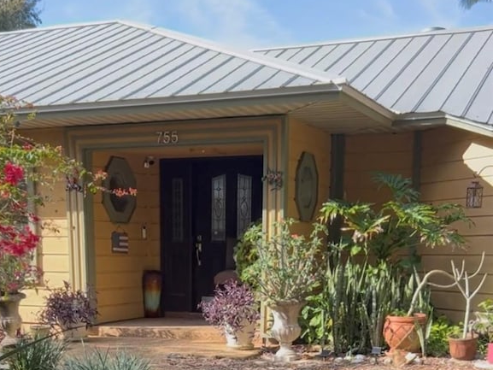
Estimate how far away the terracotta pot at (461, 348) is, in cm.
575.4
